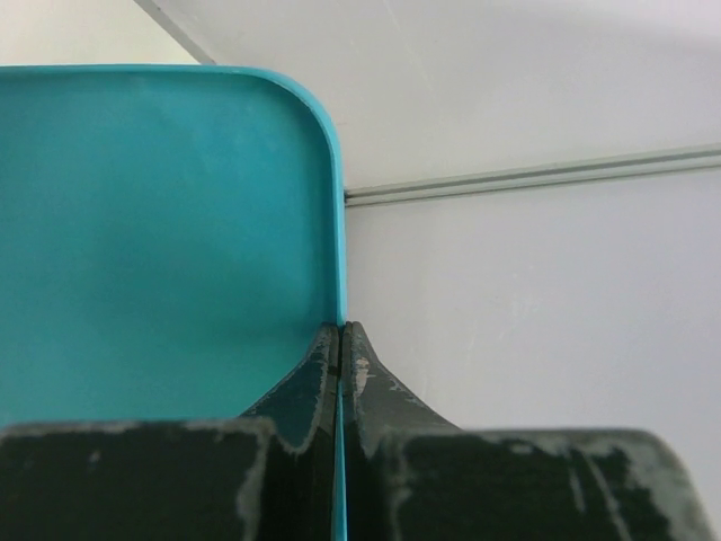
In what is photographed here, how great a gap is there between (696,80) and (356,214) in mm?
571

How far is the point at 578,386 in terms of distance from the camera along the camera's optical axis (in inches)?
27.99

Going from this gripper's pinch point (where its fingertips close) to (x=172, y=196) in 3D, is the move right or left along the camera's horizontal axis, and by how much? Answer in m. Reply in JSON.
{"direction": "left", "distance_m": 0.054}

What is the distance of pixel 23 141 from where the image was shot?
0.154 meters

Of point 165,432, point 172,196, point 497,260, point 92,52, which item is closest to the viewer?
point 165,432

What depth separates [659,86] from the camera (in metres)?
0.618

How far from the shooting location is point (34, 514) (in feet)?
0.096

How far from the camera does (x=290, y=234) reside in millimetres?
153

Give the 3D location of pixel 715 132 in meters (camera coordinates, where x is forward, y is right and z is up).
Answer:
(0.695, 0.502, 0.195)

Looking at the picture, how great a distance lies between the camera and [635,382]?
2.237 ft

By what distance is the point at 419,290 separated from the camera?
33.95 inches

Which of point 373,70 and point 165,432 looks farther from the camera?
point 373,70

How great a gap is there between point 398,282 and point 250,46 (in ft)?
1.510

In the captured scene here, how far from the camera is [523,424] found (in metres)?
0.726

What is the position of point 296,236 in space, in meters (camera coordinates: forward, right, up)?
(0.153, -0.020, 0.011)

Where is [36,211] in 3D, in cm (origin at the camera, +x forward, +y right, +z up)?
(16.1, -11.0, 2.0)

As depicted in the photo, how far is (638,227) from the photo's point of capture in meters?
0.744

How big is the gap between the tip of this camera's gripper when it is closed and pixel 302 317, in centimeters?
1.8

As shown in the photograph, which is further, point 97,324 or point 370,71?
point 370,71

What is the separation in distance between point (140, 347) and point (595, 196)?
2.545 ft

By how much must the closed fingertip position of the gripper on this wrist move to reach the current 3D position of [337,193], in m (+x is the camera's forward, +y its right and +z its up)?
(-0.008, -0.001, 0.041)

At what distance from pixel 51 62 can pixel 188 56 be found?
0.180 m

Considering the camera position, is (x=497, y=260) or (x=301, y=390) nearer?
(x=301, y=390)

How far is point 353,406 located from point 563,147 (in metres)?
0.773

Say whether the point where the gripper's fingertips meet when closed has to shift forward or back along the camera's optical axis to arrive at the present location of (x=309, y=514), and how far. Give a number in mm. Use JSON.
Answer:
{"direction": "back", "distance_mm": 94}

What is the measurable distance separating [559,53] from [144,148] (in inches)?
22.39

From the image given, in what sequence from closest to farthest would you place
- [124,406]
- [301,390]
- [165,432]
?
[165,432] < [301,390] < [124,406]
